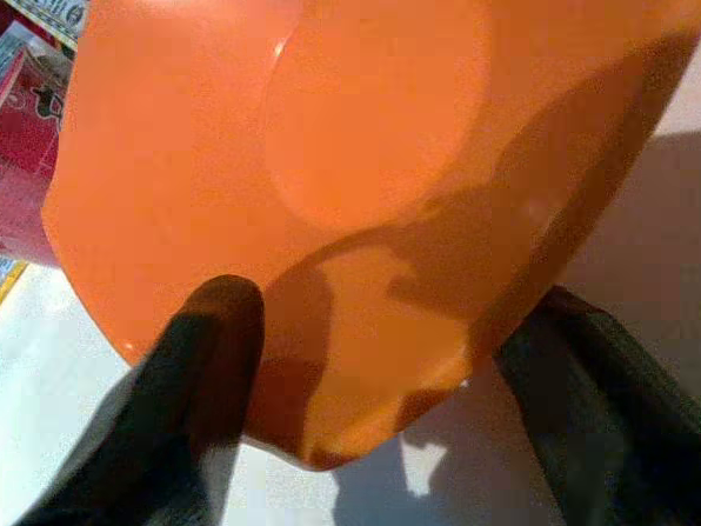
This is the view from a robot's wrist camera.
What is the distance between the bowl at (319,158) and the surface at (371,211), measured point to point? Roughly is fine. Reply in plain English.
The distance is about 3 cm.
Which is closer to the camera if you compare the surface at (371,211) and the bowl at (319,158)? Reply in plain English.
The surface at (371,211) is the nearer one.
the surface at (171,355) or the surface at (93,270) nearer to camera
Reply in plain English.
Looks like the surface at (171,355).
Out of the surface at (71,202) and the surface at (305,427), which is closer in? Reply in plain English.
the surface at (305,427)
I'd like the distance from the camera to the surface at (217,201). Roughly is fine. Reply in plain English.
About 16 cm from the camera.
